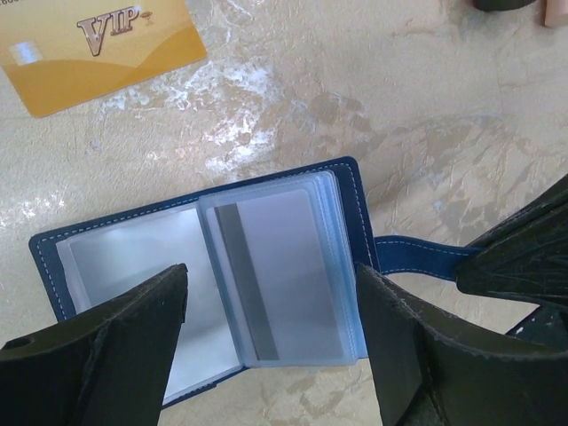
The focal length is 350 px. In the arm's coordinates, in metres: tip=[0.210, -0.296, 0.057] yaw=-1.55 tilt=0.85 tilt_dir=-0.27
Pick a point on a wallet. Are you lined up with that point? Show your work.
Wallet: pixel (251, 290)
Where the gripper would land if lowered vertically: (247, 257)
Offset right in the picture: about -0.001 m
Offset up in the picture: about -0.014 m
Picture right, in the arm's axes = (cos(yaw), sin(yaw)) = (cos(-1.55), sin(-1.55)) = (0.021, -1.000)
Picture up, in the arm's axes = (-sin(yaw), cos(yaw)) = (1.000, 0.021)
Move = offset right * picture right + offset up * picture up = -0.001 * (0.021, -1.000) + (-0.014) * (1.000, 0.021) = (-0.014, 0.001) m
Goal = tip + move = (0.210, -0.296) + (-0.014, 0.001) = (0.196, -0.295) m
Distance to move = sqrt((-0.014)^2 + 0.001^2) = 0.014 m
Lined up (within 0.02 m)? 0.014 < 0.02, so yes
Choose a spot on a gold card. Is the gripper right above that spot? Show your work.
Gold card: pixel (69, 52)
Where the gripper would land if lowered vertically: (247, 257)
Offset right in the picture: about -0.083 m
Offset up in the picture: about 0.098 m
Picture right, in the arm's axes = (cos(yaw), sin(yaw)) = (cos(-1.55), sin(-1.55)) = (0.021, -1.000)
Picture up, in the arm's axes = (-sin(yaw), cos(yaw)) = (1.000, 0.021)
Move = offset right * picture right + offset up * picture up = -0.083 * (0.021, -1.000) + 0.098 * (1.000, 0.021) = (0.096, 0.085) m
Goal = tip + move = (0.210, -0.296) + (0.096, 0.085) = (0.306, -0.211) m
Distance to move = sqrt(0.096^2 + 0.085^2) = 0.128 m
Lined up (within 0.02 m)? 0.128 >= 0.02, so no
